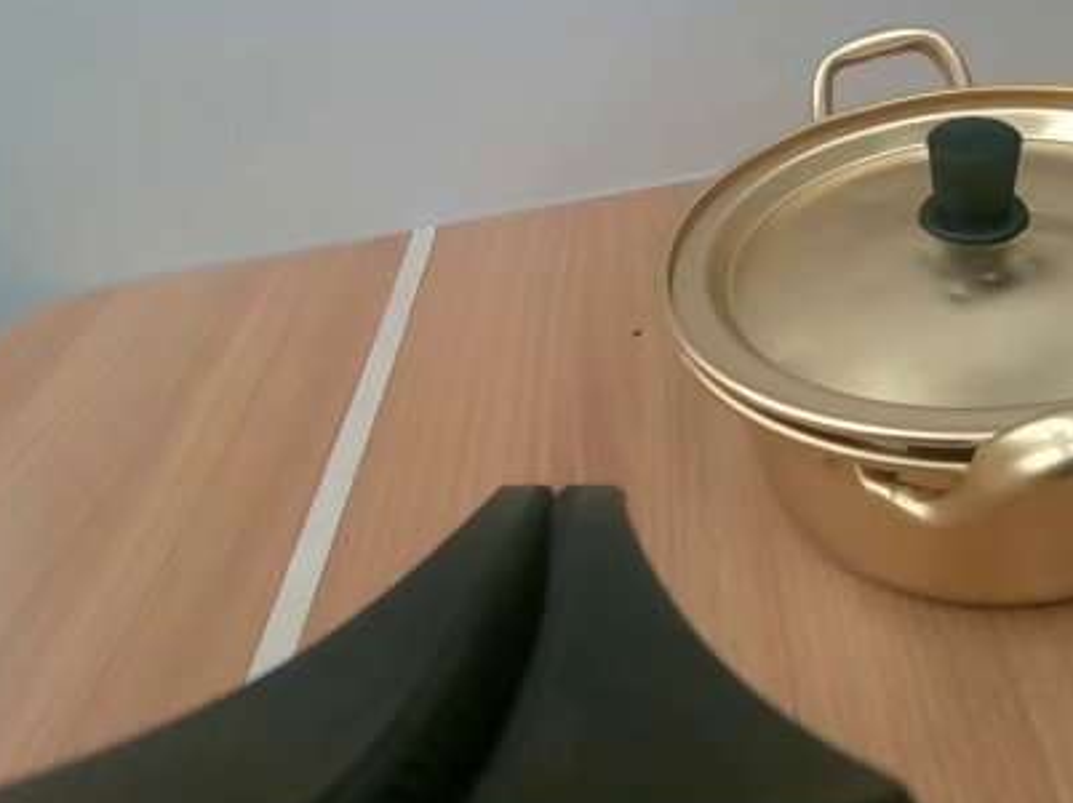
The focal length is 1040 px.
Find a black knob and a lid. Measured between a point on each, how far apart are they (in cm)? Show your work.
Black knob: at (975, 206), depth ≈ 26.1 cm
Lid: at (932, 270), depth ≈ 25.8 cm
Offset in the image plane ≈ 2.0 cm
Depth offset = 26.1 - 25.8 = 0.3 cm
Total distance = √(offset in the image plane² + depth offset²) = √(2.0² + 0.3²) = 2.0 cm
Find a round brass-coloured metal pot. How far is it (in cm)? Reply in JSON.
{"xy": [1004, 385], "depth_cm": 22.4}
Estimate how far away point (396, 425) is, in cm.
37.5
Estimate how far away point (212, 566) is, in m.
0.328
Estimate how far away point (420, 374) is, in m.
0.399
